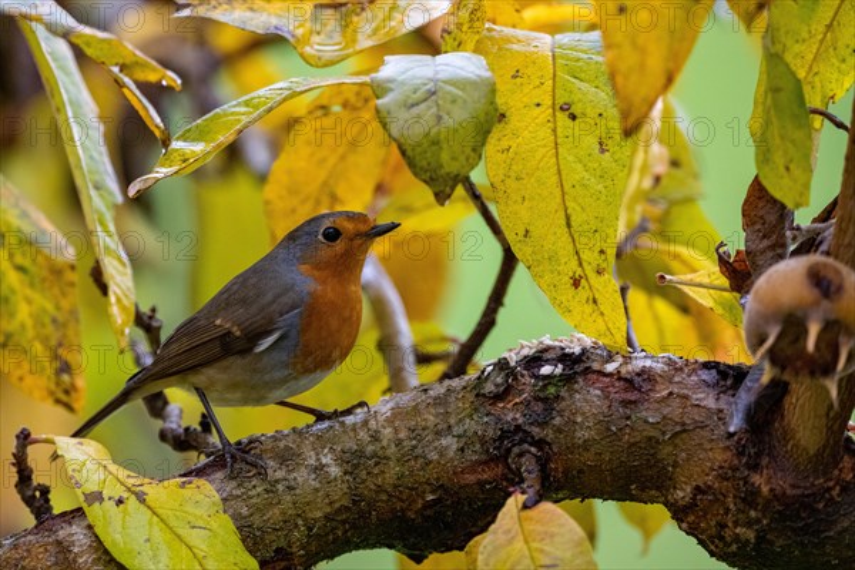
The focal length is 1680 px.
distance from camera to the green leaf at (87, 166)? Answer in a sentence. The green leaf at (87, 166) has a depth from the camera of 53.3 cm.
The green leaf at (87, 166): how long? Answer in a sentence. Lengthwise, the green leaf at (87, 166) comes in at around 10.4 cm.
